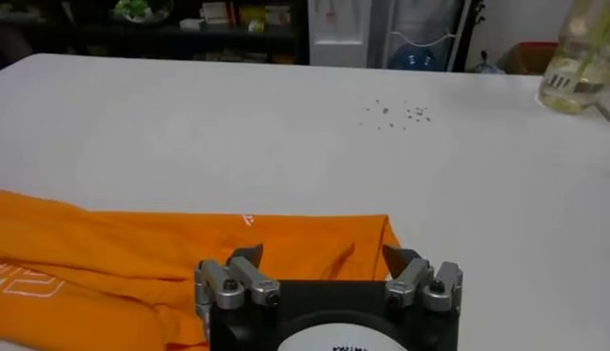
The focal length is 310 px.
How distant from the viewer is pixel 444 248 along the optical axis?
1.104ft

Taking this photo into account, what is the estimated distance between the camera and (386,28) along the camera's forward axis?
1.75 m

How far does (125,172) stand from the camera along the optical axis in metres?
0.45

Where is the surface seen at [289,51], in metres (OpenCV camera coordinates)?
(-0.121, -0.781, 1.952)

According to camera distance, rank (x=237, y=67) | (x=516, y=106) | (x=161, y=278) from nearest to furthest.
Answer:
(x=161, y=278) → (x=516, y=106) → (x=237, y=67)

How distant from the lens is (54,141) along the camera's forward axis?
50.7 cm

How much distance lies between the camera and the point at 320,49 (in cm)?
161.5

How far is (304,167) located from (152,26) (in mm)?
1861

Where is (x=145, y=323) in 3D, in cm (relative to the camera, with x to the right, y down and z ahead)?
(-15.4, 13.9, 29.2)

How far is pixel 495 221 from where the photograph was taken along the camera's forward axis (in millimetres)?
358

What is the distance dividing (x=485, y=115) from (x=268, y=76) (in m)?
0.41

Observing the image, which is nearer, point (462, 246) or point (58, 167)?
point (462, 246)

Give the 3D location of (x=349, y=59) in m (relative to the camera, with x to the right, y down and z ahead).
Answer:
(0.214, -0.614, 1.635)

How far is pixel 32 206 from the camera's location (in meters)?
0.39

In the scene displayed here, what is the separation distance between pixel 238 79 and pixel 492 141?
0.47 meters

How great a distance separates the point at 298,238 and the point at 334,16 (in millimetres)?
1450

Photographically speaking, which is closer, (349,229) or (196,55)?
(349,229)

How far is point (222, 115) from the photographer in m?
0.54

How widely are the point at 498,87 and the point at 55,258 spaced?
0.71 m

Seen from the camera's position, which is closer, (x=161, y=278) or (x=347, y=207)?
(x=161, y=278)

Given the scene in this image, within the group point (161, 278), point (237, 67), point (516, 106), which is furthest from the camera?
point (237, 67)

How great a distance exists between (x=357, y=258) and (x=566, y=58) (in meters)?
0.45

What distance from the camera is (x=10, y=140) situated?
1.689ft
